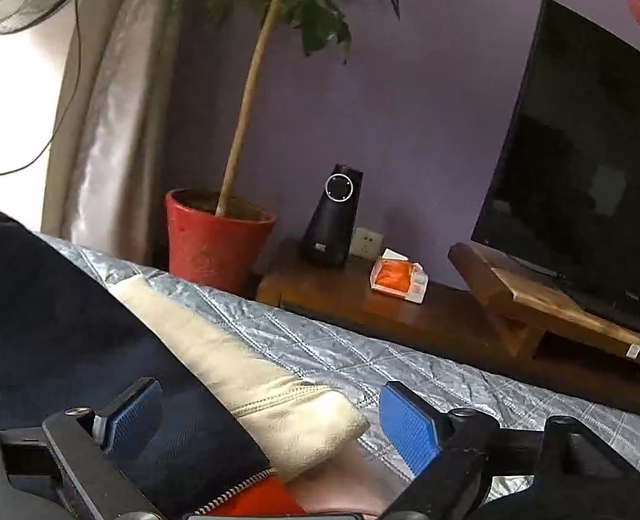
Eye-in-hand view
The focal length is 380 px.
Operator: What is the distance between the camera and the point at [441, 472] in inches? A rough figure will do.
Robot: 3 in
Operator: What is the distance between the camera and the point at [35, 508] in inches? A rough figure will do.
Robot: 2 in
Operator: What is the distance between the camera and the point at [562, 466] in inches? A rough figure will do.
Robot: 3 in
Operator: What is the distance between the camera and the point at [521, 435] in inches? A rough figure will do.
Robot: 3 in
Operator: What is the distance between the camera and the point at [89, 518] in inches? A rough figure will do.
Robot: 2 in
Operator: What is the distance between the camera and the point at [415, 422] in inches? A rough figure will do.
Robot: 4 in
Operator: Quick check: how far is the point at [89, 518] from the point at [562, 466] in inches? A rough figure will do.
Robot: 4 in
Operator: So is the point at [105, 466] further from the camera than 1 in, would you say? True or false?
Robot: true
